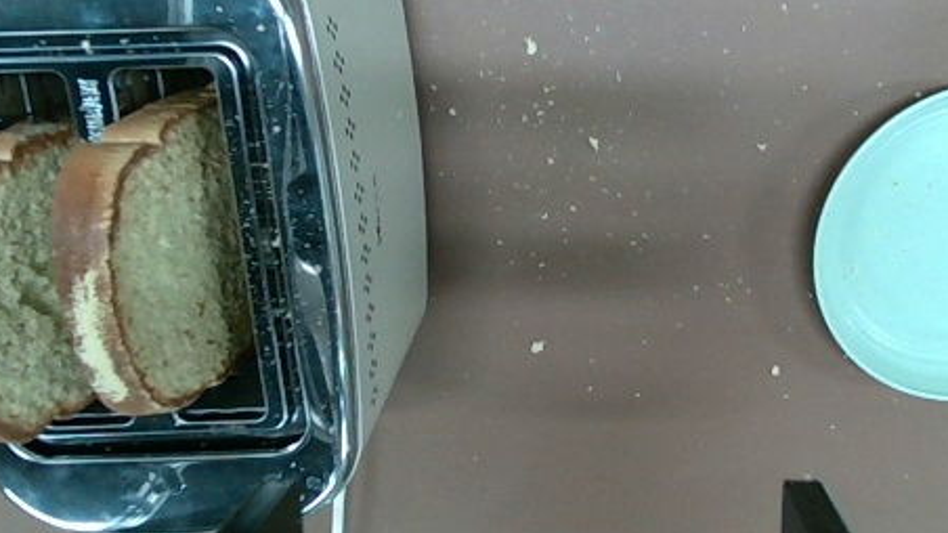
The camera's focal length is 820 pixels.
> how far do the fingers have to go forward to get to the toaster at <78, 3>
Roughly 0.115 meters.
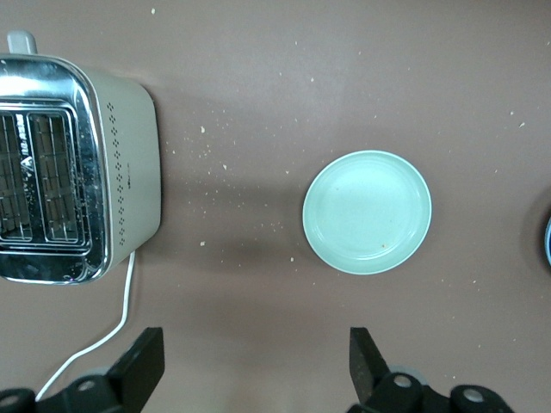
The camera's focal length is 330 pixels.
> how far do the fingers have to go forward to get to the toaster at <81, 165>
Roughly 0.189 meters.
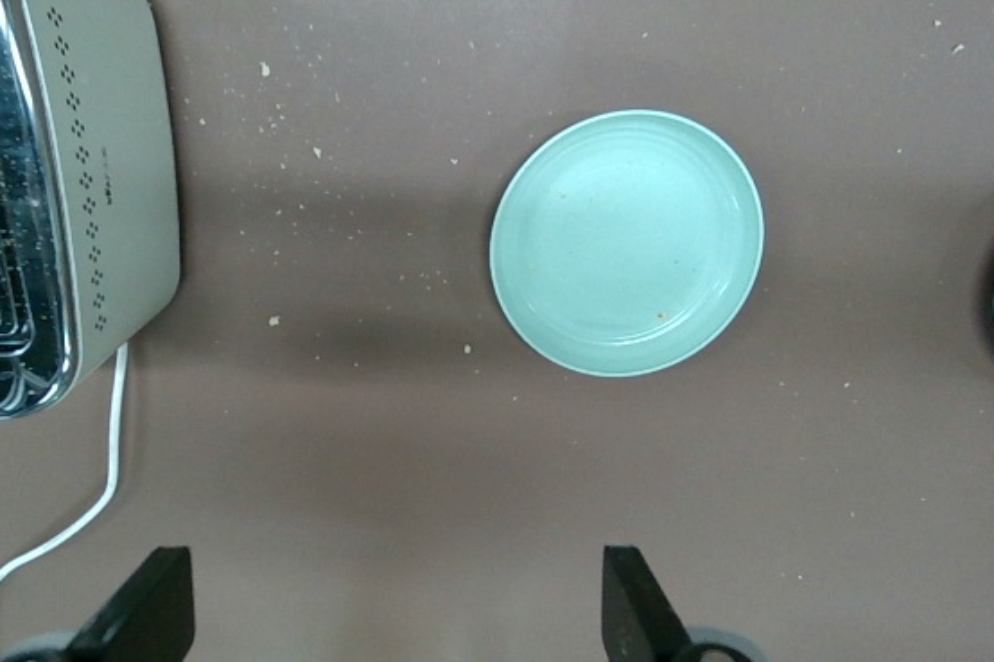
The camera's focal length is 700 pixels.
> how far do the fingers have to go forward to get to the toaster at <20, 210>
Roughly 0.170 meters.
